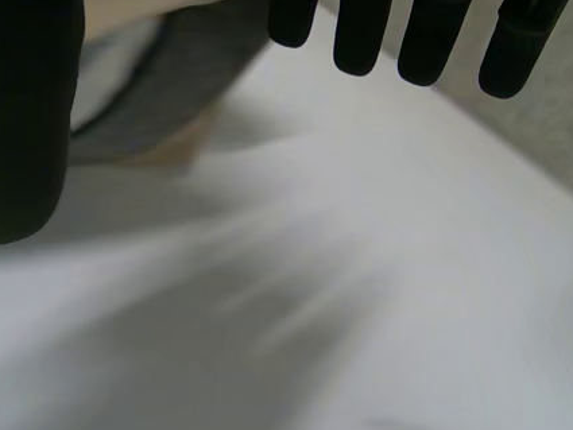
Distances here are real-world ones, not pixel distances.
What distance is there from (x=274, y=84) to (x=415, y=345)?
9.97 inches

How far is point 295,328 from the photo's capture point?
9.61 inches

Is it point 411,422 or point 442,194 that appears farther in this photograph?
point 442,194

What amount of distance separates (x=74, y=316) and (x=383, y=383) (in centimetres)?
13.7

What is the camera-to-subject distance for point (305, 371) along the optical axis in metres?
0.228

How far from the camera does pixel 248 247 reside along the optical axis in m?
0.270

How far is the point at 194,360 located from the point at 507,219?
0.344 m

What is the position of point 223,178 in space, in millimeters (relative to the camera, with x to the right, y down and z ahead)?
(-36, -21, 304)

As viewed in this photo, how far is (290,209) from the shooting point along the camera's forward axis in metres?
0.312

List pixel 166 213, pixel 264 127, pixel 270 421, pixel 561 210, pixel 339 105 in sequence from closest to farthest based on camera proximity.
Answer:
1. pixel 270 421
2. pixel 166 213
3. pixel 264 127
4. pixel 339 105
5. pixel 561 210

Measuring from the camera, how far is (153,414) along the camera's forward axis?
18.3 cm

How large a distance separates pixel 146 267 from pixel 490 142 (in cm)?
50.7

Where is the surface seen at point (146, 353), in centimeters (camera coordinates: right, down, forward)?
(-5.2, 5.2, 19.8)

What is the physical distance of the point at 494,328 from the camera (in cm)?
31.9

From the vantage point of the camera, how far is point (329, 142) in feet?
1.324

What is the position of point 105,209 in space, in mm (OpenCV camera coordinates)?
(-83, -3, 243)

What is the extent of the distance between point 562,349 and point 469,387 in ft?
0.356

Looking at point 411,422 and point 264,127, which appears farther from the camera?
point 264,127

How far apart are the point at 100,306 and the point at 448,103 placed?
22.38 inches

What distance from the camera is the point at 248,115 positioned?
37.5 cm

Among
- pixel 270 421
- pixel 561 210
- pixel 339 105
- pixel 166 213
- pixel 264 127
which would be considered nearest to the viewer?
pixel 270 421

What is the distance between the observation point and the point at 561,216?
1.778 ft

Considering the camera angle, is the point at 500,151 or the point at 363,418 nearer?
the point at 363,418
